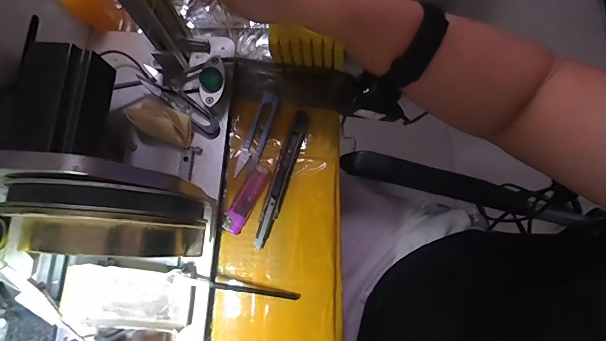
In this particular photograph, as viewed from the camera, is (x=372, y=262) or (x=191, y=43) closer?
(x=191, y=43)

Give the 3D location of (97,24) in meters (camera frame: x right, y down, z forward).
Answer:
(-0.238, -0.169, 0.405)

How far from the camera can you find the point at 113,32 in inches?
16.39

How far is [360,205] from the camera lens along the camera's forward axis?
1.766ft

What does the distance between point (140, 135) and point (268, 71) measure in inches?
6.44

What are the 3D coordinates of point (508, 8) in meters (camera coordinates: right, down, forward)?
(0.926, -0.730, 1.572)

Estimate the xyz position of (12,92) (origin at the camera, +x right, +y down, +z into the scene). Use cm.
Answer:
(-23.3, -6.2, 28.1)

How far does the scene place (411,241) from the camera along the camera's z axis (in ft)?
1.662

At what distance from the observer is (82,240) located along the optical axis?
19.2 cm

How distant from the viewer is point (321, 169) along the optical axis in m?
0.393

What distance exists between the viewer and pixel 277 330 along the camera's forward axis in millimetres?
358

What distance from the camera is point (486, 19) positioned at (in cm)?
163.0

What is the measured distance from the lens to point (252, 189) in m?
0.378

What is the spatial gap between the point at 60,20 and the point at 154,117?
0.456ft

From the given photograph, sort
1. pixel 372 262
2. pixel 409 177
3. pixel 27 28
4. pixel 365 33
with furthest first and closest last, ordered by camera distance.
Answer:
1. pixel 409 177
2. pixel 372 262
3. pixel 27 28
4. pixel 365 33

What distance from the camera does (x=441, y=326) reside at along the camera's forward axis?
1.214ft

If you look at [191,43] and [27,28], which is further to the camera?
[191,43]

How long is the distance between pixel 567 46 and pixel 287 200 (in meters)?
1.698

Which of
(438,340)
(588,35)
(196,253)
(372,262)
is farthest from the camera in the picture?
(588,35)

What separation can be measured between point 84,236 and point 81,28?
30.8cm

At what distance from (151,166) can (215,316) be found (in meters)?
0.174

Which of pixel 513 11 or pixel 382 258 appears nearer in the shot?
pixel 382 258

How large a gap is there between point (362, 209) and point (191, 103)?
0.294 meters
